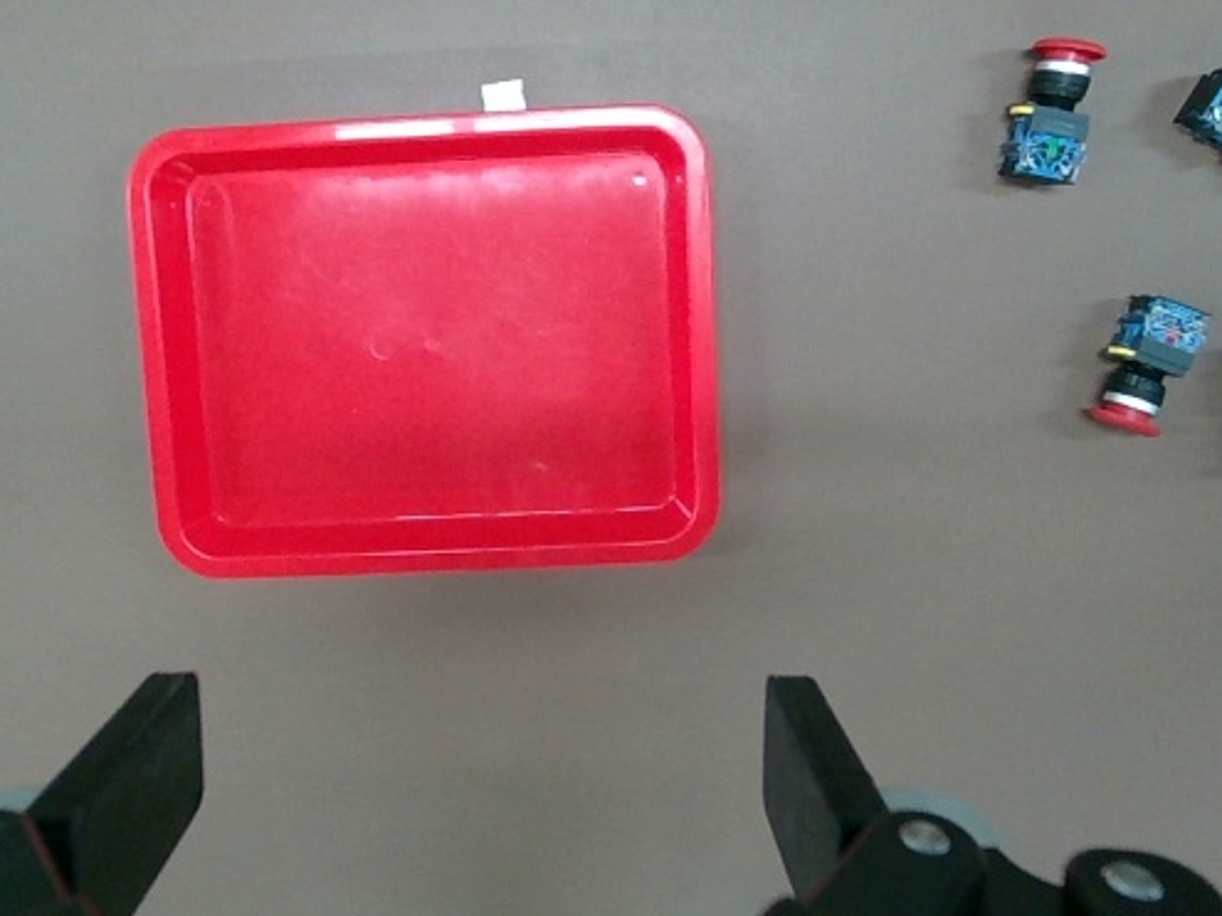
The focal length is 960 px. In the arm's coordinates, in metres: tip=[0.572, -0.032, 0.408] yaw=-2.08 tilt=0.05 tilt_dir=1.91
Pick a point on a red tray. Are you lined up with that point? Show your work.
Red tray: at (430, 329)
Spot straight below the gripper: (553, 349)
Offset right in the image ≈ -0.074 m
Offset up in the image ≈ 0.013 m
Image right, in the arm's axes = (cos(yaw), sin(yaw)) = (cos(-2.08), sin(-2.08)) = (-0.487, -0.873)
Image up, in the arm's axes = (-sin(yaw), cos(yaw)) = (0.873, -0.487)
Move = offset right * image right + offset up * image up = -0.074 * (-0.487, -0.873) + 0.013 * (0.873, -0.487) = (0.047, 0.058) m
New position = tip + move = (0.572, -0.032) + (0.047, 0.058) = (0.619, 0.026) m
Length of the move = sqrt(0.047^2 + 0.058^2) = 0.075 m
Lined up (within 0.02 m)? 0.075 >= 0.02, so no
